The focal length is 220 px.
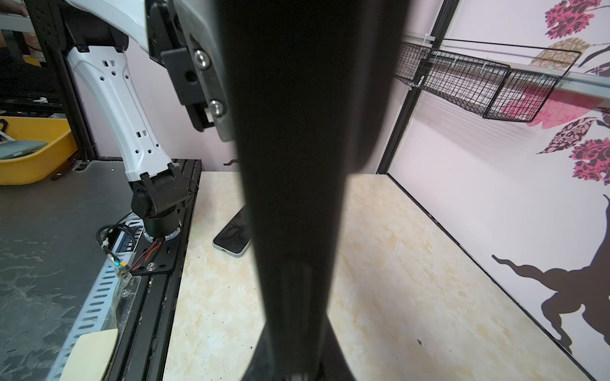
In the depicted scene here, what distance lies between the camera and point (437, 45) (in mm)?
710

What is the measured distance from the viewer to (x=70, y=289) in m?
0.345

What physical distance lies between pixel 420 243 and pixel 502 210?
21.2cm

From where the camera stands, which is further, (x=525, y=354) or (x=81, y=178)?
(x=81, y=178)

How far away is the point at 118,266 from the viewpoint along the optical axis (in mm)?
371

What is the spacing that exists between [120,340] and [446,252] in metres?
0.708

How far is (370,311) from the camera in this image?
1.421 ft

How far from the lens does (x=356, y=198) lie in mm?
733

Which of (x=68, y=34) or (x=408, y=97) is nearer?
(x=68, y=34)

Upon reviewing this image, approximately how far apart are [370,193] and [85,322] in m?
0.731

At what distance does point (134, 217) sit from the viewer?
1.581 ft

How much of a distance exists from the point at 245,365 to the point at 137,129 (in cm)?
38.0

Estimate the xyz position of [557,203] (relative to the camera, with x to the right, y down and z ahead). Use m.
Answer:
(0.539, 0.024, 0.495)

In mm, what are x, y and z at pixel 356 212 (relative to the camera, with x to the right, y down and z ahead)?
(151, 59, 669)

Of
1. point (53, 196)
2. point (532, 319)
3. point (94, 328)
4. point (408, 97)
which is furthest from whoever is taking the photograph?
point (408, 97)

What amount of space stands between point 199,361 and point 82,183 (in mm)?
524

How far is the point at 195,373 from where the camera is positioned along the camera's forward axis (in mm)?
307

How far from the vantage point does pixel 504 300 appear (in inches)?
20.59

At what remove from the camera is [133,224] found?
471 millimetres

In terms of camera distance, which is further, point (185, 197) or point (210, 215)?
point (210, 215)

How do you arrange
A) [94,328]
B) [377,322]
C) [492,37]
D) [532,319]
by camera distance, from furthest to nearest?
[492,37] > [532,319] > [377,322] > [94,328]

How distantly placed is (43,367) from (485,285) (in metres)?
0.803

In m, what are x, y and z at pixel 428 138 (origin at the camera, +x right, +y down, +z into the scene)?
(0.428, -0.171, 0.777)
